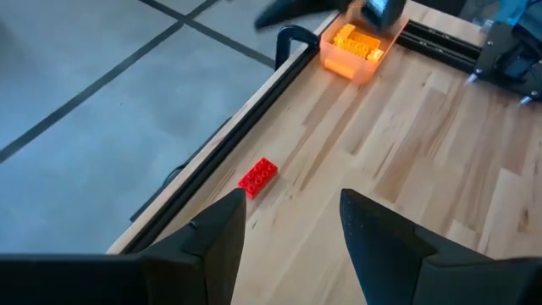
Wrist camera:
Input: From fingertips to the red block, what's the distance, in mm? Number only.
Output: 325
